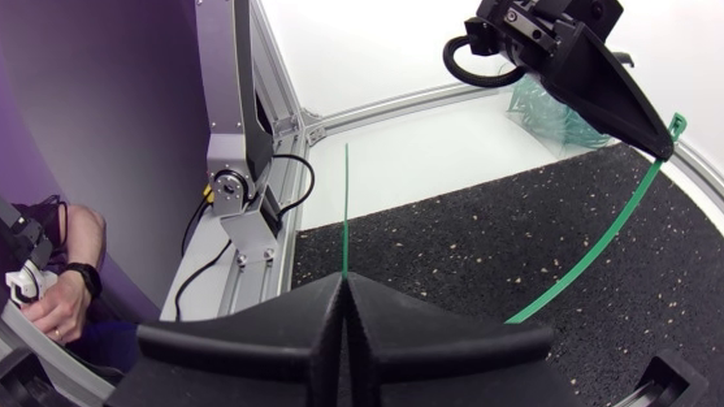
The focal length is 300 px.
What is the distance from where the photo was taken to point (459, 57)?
0.64 meters

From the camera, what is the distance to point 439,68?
65.5 centimetres

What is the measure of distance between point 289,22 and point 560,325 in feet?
2.36

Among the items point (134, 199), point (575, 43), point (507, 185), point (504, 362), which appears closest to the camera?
point (504, 362)

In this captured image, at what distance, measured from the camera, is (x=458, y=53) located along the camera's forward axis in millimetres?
635

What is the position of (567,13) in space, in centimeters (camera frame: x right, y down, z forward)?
(14.0, -12.6, 13.1)

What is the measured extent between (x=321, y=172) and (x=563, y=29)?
1.581 feet

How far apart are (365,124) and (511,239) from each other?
0.47 m

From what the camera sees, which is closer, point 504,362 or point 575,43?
point 504,362

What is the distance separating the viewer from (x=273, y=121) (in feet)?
2.14

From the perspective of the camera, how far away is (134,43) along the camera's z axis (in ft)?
3.86

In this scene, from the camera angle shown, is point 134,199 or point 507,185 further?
point 134,199

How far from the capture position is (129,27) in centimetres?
111.3

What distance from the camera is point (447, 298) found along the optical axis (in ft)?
0.88

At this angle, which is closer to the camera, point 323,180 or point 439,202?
point 439,202

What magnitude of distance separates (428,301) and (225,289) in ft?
0.76

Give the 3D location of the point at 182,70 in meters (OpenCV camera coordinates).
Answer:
(-1.234, -0.925, 1.625)

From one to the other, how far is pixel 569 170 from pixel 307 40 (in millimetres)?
590

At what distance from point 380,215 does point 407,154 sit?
18.3cm

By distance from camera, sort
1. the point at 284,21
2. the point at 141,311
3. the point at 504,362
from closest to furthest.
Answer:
the point at 504,362
the point at 284,21
the point at 141,311

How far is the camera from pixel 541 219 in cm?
30.9

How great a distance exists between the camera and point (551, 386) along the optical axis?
1.28 inches

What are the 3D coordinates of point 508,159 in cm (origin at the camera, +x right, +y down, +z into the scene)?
(24.0, -7.1, 43.6)
